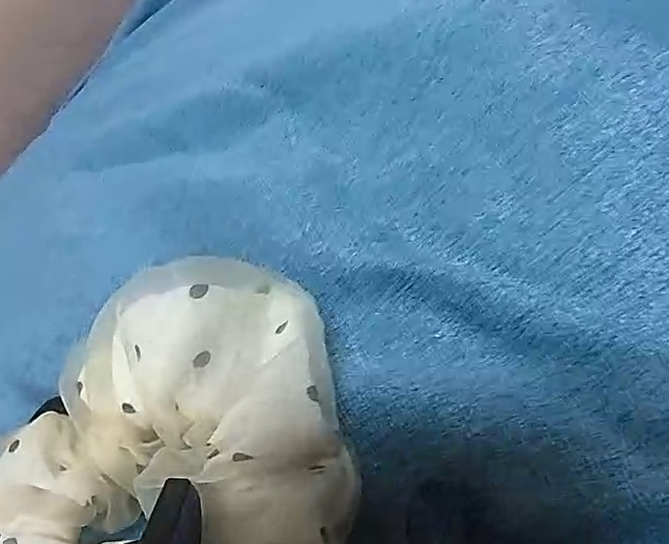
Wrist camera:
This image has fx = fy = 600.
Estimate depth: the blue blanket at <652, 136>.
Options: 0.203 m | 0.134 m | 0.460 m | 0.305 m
0.134 m
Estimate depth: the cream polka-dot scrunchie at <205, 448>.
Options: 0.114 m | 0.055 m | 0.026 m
0.114 m
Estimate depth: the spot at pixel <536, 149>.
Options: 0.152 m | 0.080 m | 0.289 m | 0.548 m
0.152 m
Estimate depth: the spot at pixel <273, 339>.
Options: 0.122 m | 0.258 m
0.122 m
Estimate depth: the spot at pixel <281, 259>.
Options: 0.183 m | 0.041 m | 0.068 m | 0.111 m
0.183 m
